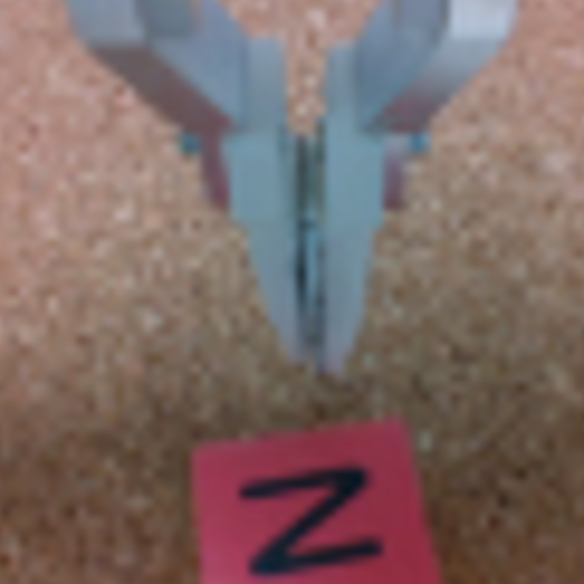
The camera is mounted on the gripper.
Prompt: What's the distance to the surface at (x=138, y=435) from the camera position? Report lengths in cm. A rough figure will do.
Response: approximately 20 centimetres

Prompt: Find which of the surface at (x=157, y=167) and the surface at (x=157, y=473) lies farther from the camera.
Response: the surface at (x=157, y=167)

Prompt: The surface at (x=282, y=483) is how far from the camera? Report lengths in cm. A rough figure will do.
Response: approximately 16 centimetres

